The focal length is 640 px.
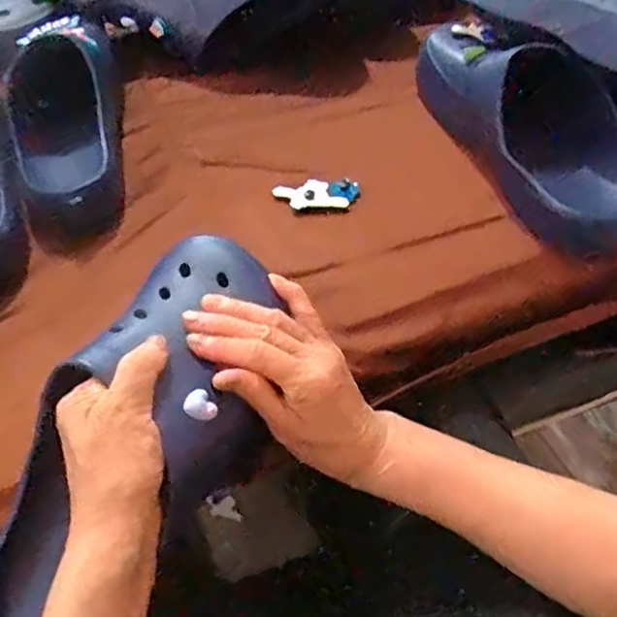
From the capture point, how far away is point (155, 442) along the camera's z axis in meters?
0.338

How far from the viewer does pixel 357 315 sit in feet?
1.534

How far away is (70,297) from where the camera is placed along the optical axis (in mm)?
492

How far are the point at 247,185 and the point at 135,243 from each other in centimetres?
10.9

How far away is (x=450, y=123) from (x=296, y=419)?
13.82 inches

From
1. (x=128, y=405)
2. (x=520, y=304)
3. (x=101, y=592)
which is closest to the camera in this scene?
(x=101, y=592)

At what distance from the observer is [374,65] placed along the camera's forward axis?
2.285 feet

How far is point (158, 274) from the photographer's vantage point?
43.1 cm

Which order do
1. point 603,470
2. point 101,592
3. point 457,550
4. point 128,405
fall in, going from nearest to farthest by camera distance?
point 101,592 < point 128,405 < point 457,550 < point 603,470

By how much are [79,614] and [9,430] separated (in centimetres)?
17.7

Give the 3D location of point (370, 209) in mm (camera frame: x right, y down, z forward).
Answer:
(63, -102, 656)

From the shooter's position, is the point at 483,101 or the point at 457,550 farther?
the point at 483,101

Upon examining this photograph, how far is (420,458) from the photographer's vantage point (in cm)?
39.9

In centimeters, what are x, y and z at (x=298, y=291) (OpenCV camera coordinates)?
(-0.7, -1.1, 43.3)

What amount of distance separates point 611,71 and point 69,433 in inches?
18.53

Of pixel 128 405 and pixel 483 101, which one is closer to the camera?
pixel 128 405

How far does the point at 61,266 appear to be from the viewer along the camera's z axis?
51.6cm

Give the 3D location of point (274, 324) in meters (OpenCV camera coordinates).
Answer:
(-0.021, 0.010, 0.399)

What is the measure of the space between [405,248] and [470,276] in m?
0.054

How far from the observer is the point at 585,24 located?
1.679 feet

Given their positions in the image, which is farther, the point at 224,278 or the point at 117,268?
the point at 117,268

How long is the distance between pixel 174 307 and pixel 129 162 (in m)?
0.241

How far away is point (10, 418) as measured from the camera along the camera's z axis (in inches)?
17.01
